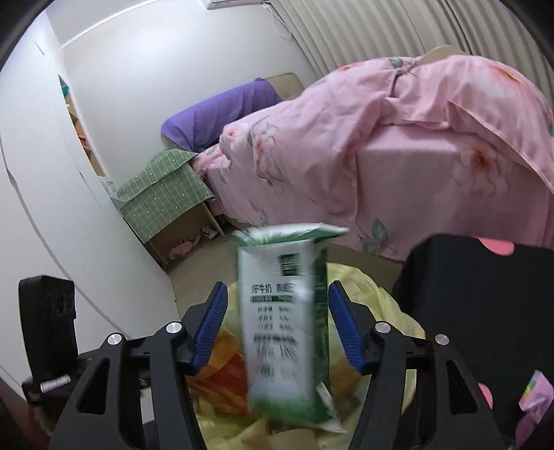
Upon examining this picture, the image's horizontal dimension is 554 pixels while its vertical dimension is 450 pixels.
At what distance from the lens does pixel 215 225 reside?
5.533ft

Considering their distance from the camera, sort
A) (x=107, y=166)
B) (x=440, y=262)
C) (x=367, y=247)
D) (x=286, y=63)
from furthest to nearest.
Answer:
(x=286, y=63) → (x=107, y=166) → (x=367, y=247) → (x=440, y=262)

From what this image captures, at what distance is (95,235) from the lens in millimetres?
661

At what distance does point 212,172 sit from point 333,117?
105.4cm

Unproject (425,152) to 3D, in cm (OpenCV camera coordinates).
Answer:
(22.0, -12.0, 24.5)

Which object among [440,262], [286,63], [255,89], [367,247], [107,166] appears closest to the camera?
[440,262]

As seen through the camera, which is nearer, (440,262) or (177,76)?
(440,262)

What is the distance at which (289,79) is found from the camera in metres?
1.92

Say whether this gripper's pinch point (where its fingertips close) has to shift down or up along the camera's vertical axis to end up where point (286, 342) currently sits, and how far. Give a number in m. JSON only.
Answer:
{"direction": "down", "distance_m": 0.023}

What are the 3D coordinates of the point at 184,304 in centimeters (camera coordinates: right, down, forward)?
(-57.4, 44.0, 117.7)

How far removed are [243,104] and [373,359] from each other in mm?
2047

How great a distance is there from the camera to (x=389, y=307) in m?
0.14

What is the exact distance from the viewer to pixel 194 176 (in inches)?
53.00

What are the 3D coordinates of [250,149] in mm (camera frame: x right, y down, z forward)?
(-69, -213, 513)

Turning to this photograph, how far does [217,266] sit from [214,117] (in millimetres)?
1231

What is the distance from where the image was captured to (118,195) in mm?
1151

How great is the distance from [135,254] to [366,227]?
1.22 m

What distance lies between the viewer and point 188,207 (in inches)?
56.79

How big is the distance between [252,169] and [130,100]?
1.72 meters

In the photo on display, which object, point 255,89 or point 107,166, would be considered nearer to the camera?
point 107,166

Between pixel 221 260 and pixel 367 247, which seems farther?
pixel 221 260

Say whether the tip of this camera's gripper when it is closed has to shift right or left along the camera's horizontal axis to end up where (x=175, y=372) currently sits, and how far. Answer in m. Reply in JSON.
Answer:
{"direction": "left", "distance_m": 0.033}

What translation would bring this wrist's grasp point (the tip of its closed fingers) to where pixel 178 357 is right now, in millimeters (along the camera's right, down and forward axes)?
(-37, 9, -68)

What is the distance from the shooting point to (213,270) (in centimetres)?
134.5

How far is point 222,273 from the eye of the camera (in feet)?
4.15

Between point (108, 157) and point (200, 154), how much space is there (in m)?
0.90

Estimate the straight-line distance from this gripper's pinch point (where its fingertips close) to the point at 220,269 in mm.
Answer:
1261
